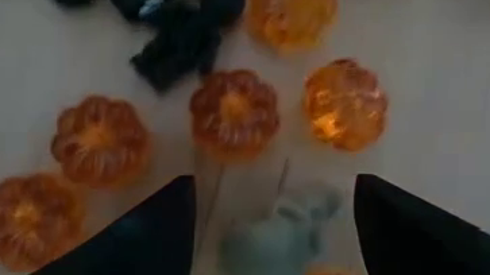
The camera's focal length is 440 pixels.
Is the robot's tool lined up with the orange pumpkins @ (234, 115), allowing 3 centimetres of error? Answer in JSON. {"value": true}
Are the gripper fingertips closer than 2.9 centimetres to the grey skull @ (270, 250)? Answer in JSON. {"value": true}
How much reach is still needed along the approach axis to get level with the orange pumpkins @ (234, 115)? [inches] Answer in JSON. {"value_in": 0.4}
